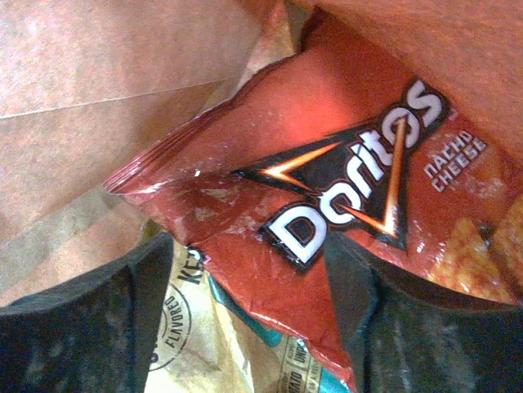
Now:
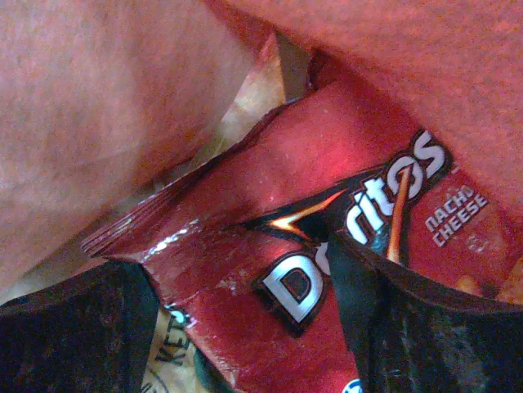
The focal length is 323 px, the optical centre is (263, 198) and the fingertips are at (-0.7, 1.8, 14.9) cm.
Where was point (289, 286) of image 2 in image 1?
[294, 231]
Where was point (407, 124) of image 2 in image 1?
[399, 77]
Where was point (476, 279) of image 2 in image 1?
[474, 220]
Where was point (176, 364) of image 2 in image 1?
[195, 283]
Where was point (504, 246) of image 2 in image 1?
[503, 187]
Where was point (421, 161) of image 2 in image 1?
[416, 111]
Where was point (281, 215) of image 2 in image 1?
[278, 165]
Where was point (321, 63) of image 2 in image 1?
[318, 22]
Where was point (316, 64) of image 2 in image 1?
[312, 23]
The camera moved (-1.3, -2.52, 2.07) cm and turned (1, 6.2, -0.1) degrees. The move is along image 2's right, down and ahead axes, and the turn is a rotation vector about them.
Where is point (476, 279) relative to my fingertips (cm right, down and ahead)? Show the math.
Match in image 1: (474, 220)
Lens distortion: small
Corrected for the turn = (474, 220) rotated by (-1, -6.2, 0.1) degrees = (427, 224)
Disparity in y = 224 − 279 = -55 px
Pixels from centre = 224 − 198 = 26 px
Depth = (focal length × move down − pixels from centre × move ahead) / disparity = (323 × (-2.52) − 26 × 2.07) / (-55) = (-813.96 − 53.82) / (-55) = -867.78 / (-55) = 15.8 cm
Right of the camera ≈ 10.6 cm
Down from the camera ≈ 4.0 cm
From the fingertips = (right, down, depth) − fingertips = (10.6, 4.0, 15.8) − (-0.7, 1.8, 14.9) = (11.3, 2.2, 0.9) cm
If I closed now, would that point be between the fingertips? no
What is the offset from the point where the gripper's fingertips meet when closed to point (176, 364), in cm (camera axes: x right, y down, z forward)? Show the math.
Match in image 1: (195, 283)
Lens distortion: small
Corrected for the turn = (195, 283) rotated by (-1, -6.2, 0.1) degrees = (157, 292)
Disparity in y = 292 − 364 = -72 px
Pixels from centre = 292 − 198 = 94 px
Depth = (focal length × move down − pixels from centre × move ahead) / disparity = (323 × (-2.52) − 94 × 2.07) / (-72) = (-813.96 − 194.58) / (-72) = -1008.54 / (-72) = 14.0 cm
Right of the camera = (x − centre x) × depth / focal length = (176 − 263) × 14.0 / 323 = -3.8 cm
Down from the camera = (y − centre y) × depth / focal length = (364 − 198) × 14.0 / 323 = 7.2 cm
From the fingertips = (right, down, depth) − fingertips = (-3.8, 7.2, 14.0) − (-0.7, 1.8, 14.9) = (-3.1, 5.4, -0.9) cm
If I closed now, would that point be between the fingertips? no
